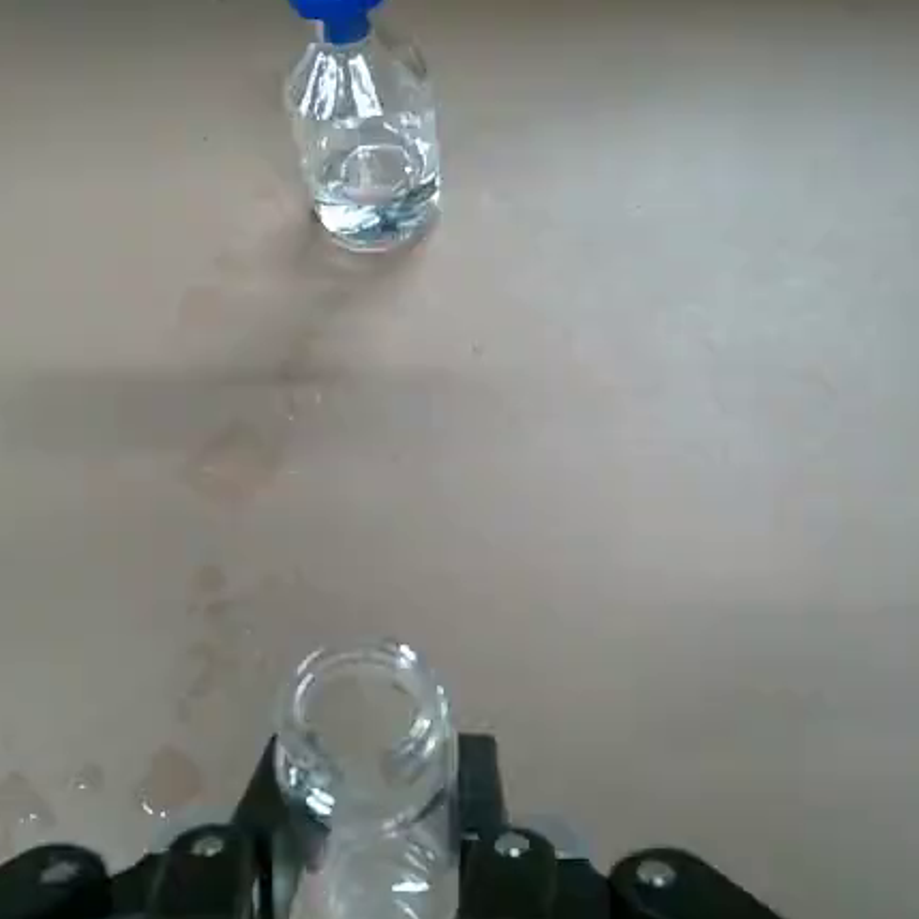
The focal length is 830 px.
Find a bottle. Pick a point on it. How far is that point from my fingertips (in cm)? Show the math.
Where the fingertips would meet: pixel (386, 778), depth ≈ 15.6 cm
Bottle: pixel (363, 106), depth ≈ 31.0 cm
Ahead = object depth − fingertip depth = 31.0 − 15.6 = 15.4 cm
Right of the fingertips ≈ -1.7 cm
Down from the fingertips ≈ -20.2 cm
Total distance = √(ahead² + right² + down²) = √(15.4² + (-1.7)² + (-20.2)²) = 25.5 cm
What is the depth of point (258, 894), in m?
0.114
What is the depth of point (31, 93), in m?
0.425
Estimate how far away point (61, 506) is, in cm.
32.0
